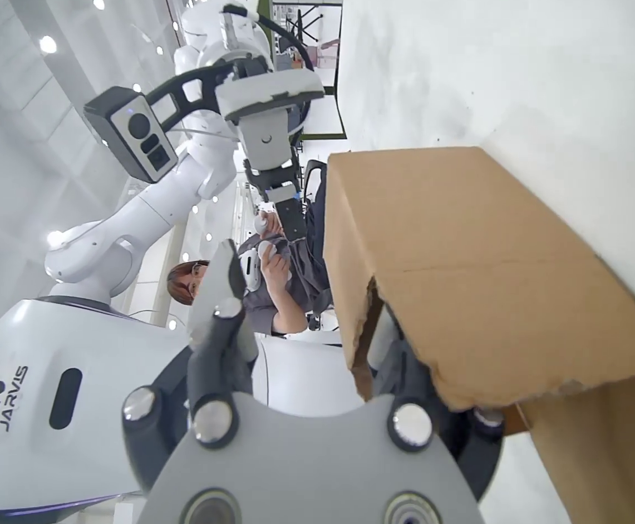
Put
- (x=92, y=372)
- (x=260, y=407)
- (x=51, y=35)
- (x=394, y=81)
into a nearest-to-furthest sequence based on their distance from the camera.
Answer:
(x=260, y=407), (x=394, y=81), (x=92, y=372), (x=51, y=35)

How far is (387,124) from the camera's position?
24.4 cm

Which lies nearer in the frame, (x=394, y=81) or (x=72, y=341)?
(x=394, y=81)

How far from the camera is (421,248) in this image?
0.258 feet

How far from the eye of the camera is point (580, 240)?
0.079 meters

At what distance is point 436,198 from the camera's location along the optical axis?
9.3cm

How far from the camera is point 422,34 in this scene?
15.7 cm

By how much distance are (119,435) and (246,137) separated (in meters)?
0.400

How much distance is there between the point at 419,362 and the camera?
0.067 m

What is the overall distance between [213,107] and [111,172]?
5676 mm

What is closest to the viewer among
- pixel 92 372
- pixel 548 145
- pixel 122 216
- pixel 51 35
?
pixel 548 145

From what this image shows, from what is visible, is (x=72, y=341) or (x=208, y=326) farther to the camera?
(x=72, y=341)

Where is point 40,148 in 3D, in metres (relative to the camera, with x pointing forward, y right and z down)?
(3.343, -3.892, -1.572)

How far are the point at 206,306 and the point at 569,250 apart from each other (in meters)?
0.119

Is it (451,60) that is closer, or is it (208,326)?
(208,326)

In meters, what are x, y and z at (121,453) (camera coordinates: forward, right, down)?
(0.334, -0.249, 0.242)

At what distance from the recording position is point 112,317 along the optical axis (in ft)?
1.350

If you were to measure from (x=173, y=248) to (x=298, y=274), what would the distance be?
493.1cm

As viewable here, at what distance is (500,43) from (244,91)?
12.2 cm

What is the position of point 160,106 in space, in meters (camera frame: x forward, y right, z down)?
(0.217, -0.140, -0.136)

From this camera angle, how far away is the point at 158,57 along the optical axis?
202.59 inches

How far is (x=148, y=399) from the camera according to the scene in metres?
0.071

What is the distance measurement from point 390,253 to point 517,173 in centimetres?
7.8
